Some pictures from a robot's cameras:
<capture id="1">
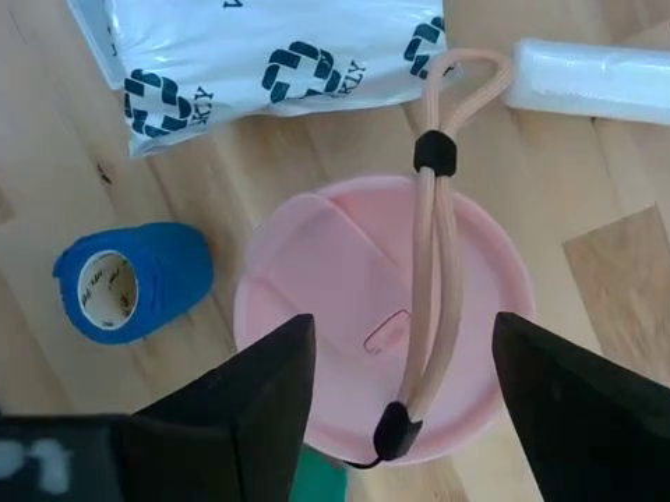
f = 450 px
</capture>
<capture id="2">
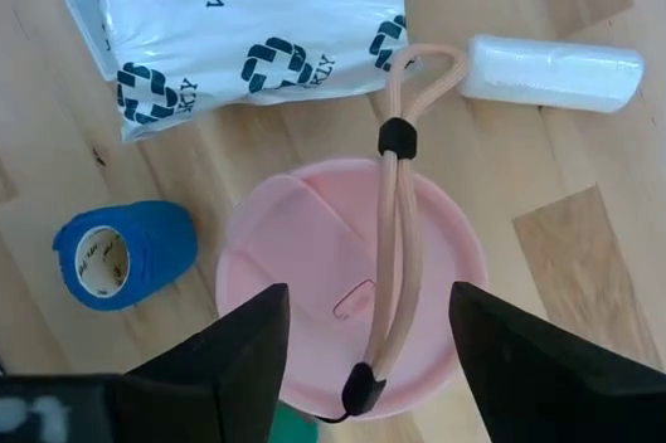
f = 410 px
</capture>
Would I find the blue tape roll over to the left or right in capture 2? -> left
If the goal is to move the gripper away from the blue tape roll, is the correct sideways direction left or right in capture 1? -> right
